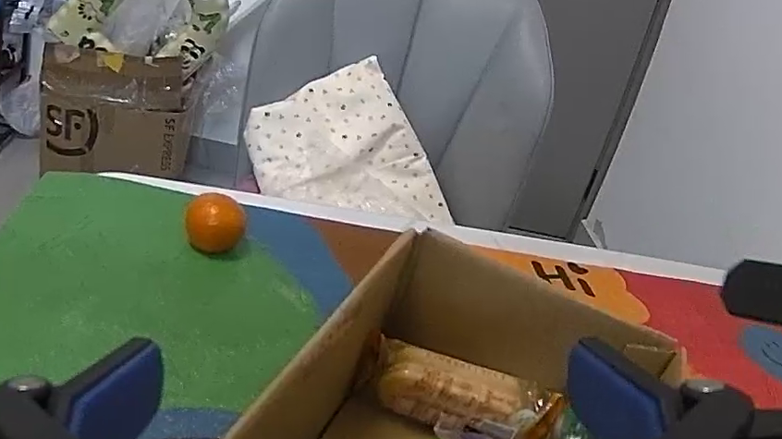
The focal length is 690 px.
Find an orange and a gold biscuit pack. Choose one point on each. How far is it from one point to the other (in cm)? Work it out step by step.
Orange: pixel (215, 223), depth ≈ 46.9 cm
Gold biscuit pack: pixel (440, 384), depth ≈ 33.9 cm
Difference across the image ≈ 16.1 cm
Depth difference = 46.9 - 33.9 = 13.0 cm
Straight-line distance = √(difference across the image² + depth difference²) = √(16.1² + 13.0²) = 20.7 cm
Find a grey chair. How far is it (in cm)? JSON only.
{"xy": [412, 56], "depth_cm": 112.3}
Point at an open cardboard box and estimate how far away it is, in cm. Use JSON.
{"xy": [449, 283], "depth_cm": 36.1}
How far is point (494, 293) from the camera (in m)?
0.35
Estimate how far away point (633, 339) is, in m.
0.33
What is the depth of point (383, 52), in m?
1.11
